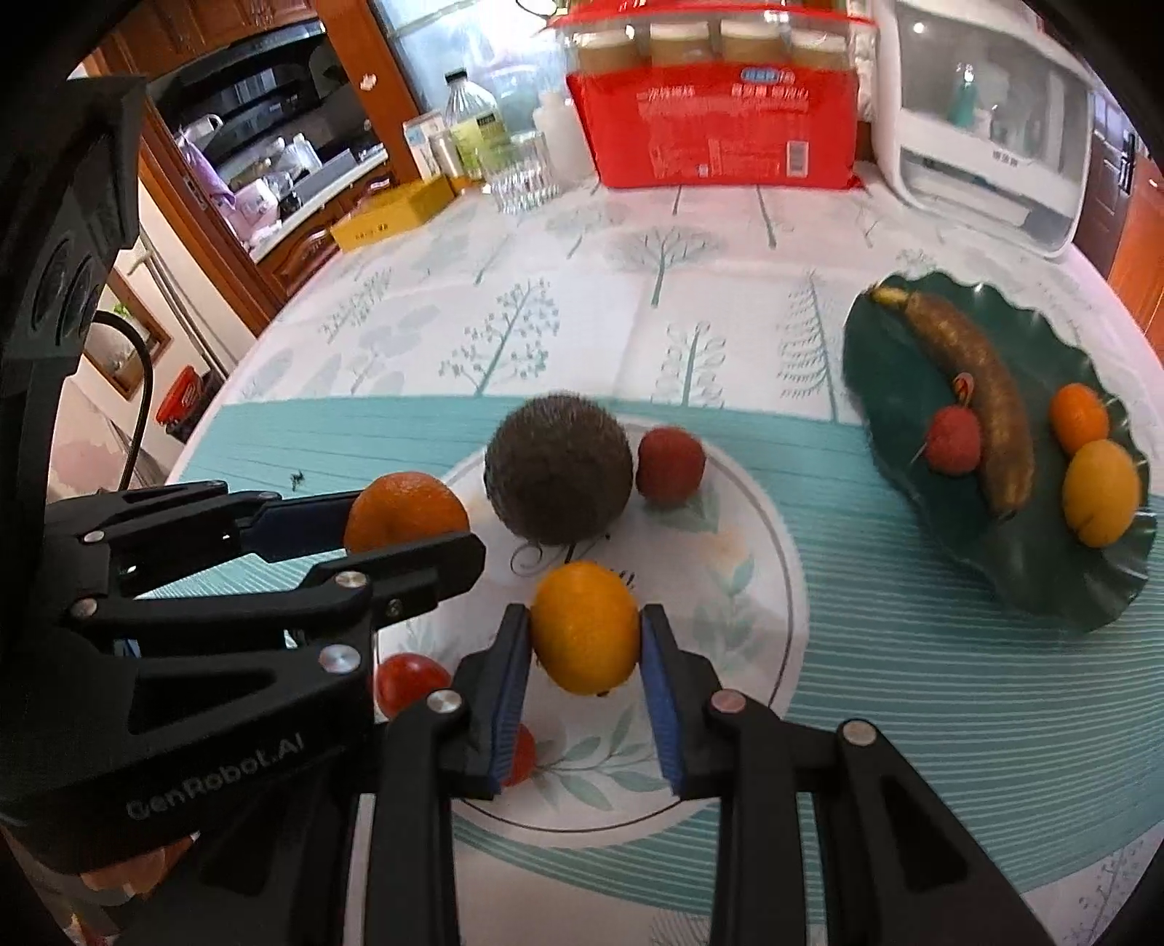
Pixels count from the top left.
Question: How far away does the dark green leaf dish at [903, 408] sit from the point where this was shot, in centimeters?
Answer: 17.6 cm.

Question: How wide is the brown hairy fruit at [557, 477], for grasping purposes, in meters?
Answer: 0.058 m.

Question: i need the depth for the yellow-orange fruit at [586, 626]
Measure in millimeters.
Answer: 105 mm.

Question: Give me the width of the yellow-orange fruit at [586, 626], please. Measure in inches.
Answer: 1.1 in.

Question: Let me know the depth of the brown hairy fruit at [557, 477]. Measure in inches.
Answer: 6.2 in.

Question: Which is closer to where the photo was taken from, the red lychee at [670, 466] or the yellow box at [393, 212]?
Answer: The red lychee.

